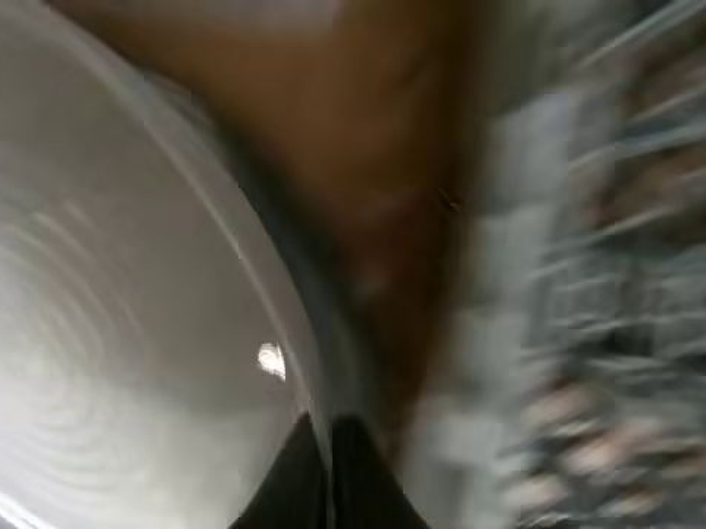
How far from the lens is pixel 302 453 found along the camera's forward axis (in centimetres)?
7.3

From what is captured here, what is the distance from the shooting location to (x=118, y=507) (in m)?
0.13

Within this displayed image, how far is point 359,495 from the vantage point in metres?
0.06

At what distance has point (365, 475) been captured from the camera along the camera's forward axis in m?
0.07

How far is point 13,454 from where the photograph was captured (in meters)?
0.13

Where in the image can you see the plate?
[55,294]

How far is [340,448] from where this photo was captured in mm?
76
